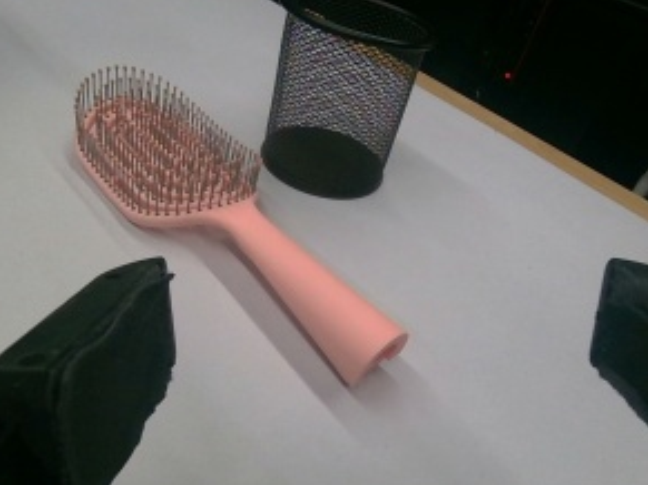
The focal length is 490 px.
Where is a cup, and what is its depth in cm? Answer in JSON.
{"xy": [341, 85], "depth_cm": 25.8}
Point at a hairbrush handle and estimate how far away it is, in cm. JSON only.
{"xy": [315, 285], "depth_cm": 19.8}
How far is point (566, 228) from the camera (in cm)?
34.1
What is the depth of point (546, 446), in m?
0.195
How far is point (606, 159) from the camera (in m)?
1.652
